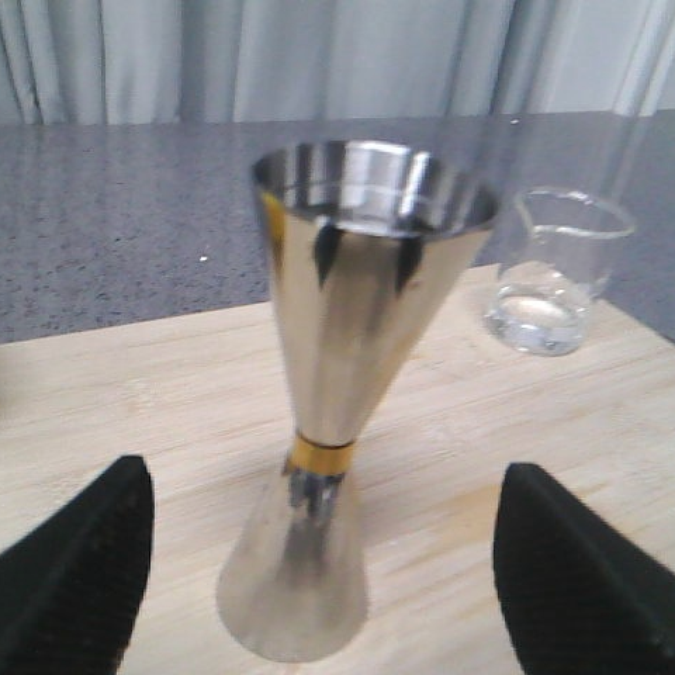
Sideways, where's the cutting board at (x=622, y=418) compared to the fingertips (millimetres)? right by 117 millimetres
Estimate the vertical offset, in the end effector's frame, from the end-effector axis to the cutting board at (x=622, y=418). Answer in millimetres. down by 65 millimetres
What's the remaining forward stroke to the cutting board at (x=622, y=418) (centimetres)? 14.3 centimetres
